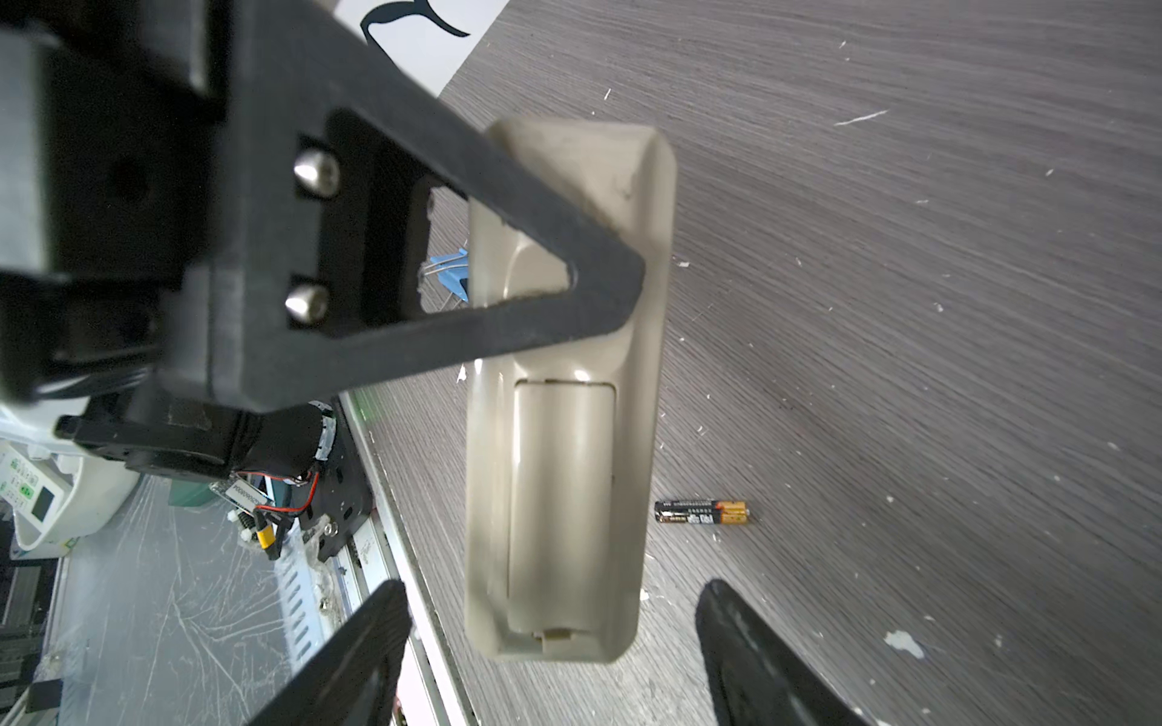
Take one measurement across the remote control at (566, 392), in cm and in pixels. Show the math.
Actual span ≈ 4.8 cm
Edge pixels: (463, 383), (657, 401)
Apparent span = √((657 − 463)² + (401 − 383)²) = 195 px
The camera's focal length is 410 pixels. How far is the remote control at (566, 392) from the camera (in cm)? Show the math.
Depth = focal length × actual span / apparent span = 410 × 4.8 / 195 = 10.1 cm
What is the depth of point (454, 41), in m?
0.532
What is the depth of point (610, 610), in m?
0.103
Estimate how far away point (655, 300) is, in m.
0.097
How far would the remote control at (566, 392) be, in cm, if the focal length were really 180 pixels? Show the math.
Depth = focal length × actual span / apparent span = 180 × 4.8 / 195 = 4.4 cm
